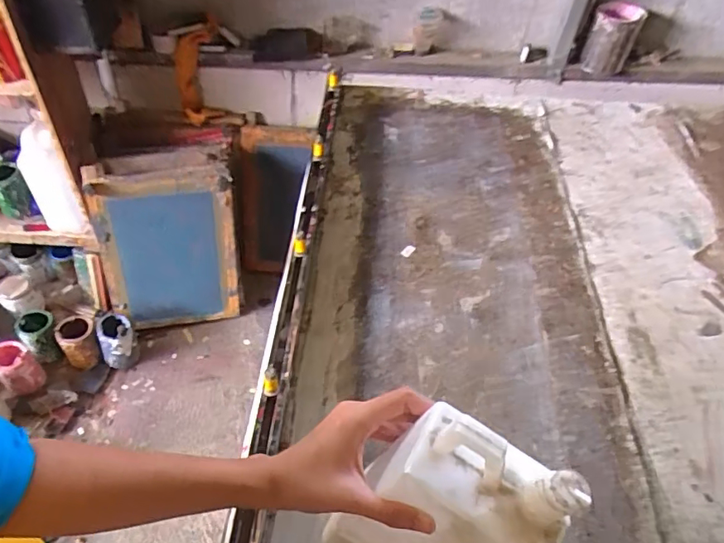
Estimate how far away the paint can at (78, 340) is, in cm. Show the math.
Opposite edges: (71, 316), (85, 371)
Actual size ≈ 16.1 cm
Size in the image = √((85 - 71)² + (371 - 316)²) = 57 px
Focal length ≈ 530 px
Distance from the camera = focal length · actual size / size in the image = 530 · 16.1 / 57 = 149.7 cm
